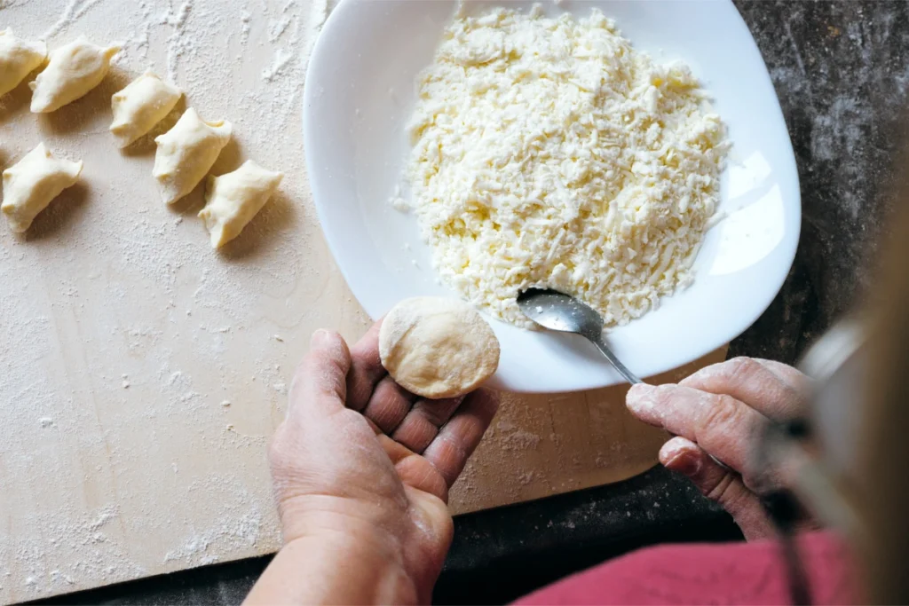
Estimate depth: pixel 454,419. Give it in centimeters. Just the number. 47.4
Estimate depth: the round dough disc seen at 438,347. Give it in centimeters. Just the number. 45.1
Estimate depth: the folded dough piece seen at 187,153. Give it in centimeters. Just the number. 50.8
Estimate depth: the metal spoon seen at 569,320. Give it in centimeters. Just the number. 46.5
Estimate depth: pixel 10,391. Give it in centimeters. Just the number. 51.6
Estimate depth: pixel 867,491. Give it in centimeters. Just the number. 24.1
